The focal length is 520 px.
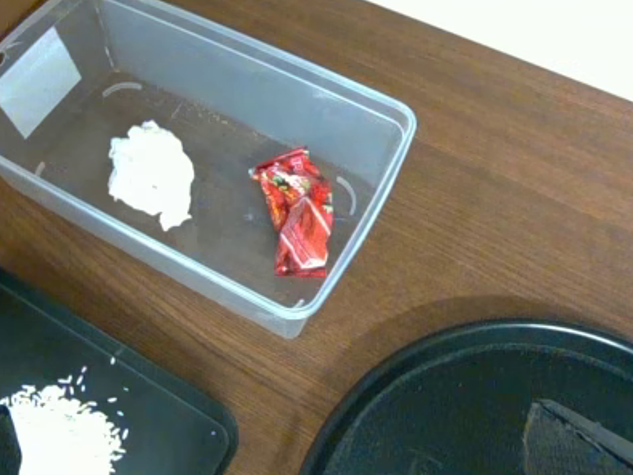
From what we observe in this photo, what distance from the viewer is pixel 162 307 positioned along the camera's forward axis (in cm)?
40.9

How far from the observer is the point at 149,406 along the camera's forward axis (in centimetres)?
36.9

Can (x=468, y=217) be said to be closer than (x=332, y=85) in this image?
No

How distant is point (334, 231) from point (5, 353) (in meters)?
0.28

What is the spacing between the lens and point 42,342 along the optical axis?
383 millimetres

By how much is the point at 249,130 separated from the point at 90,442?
11.58 inches

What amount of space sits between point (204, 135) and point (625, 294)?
0.39 meters

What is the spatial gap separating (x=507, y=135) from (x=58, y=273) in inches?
16.71

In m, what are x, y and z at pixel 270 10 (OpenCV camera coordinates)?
(-0.052, -0.247, 0.567)

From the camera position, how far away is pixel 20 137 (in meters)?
0.43

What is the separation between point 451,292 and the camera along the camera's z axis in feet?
1.42

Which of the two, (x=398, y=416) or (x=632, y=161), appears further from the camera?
(x=632, y=161)

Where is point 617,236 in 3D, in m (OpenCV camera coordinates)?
(0.259, 0.000, 0.468)

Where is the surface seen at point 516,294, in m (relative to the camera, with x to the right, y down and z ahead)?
(0.163, 0.047, 0.437)

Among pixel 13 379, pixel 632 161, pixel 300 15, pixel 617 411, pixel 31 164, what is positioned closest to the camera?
pixel 13 379

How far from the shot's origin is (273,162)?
443 mm

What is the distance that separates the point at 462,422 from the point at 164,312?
0.24 metres

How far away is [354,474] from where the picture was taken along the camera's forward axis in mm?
361

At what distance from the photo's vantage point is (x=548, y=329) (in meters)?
0.40

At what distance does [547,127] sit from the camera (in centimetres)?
51.7

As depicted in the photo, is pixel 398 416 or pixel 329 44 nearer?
pixel 398 416

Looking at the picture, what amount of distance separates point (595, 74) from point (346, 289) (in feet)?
1.12

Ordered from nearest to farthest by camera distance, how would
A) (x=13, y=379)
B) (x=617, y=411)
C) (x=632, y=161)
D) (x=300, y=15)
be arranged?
(x=13, y=379) → (x=617, y=411) → (x=632, y=161) → (x=300, y=15)
